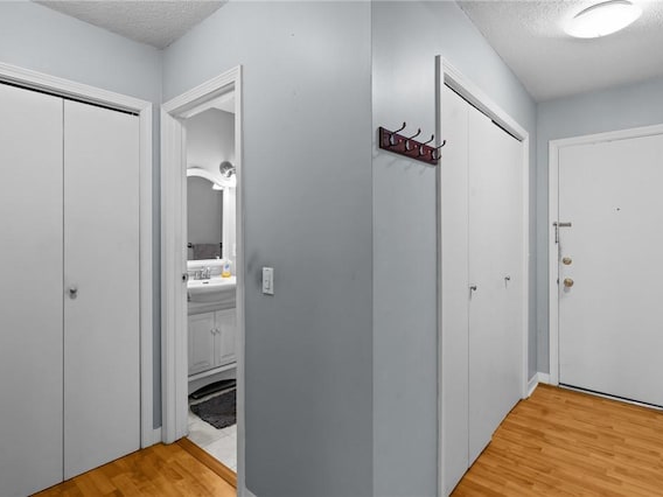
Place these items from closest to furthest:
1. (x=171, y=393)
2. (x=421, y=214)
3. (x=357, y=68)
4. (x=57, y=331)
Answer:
1. (x=357, y=68)
2. (x=421, y=214)
3. (x=57, y=331)
4. (x=171, y=393)

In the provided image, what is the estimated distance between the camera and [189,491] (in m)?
1.86

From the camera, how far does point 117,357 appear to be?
2145 mm

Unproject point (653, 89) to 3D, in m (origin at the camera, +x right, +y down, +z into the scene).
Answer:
(2.41, -1.19, 2.76)

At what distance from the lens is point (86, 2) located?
6.03ft

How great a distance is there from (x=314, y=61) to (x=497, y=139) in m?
1.51

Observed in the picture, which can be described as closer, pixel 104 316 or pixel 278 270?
pixel 278 270

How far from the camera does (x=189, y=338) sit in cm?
294

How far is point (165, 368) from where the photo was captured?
229cm

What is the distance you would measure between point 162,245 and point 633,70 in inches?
136

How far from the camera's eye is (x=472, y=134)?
2.05 metres

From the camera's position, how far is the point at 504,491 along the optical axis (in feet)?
6.09

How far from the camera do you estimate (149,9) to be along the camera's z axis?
1.89m

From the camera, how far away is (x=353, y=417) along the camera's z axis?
1.34 meters

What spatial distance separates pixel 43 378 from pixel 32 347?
18 cm

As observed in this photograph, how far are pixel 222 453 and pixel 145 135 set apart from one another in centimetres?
195

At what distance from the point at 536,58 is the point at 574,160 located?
107 centimetres

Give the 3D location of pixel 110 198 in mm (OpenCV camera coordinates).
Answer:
(-1258, -283, 2099)

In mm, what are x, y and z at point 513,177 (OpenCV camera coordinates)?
(1329, -518, 2705)

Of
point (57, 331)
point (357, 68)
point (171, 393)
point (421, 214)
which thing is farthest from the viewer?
point (171, 393)

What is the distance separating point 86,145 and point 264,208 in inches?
45.5

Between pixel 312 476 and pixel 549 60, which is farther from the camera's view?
pixel 549 60

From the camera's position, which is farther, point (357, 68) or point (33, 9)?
point (33, 9)
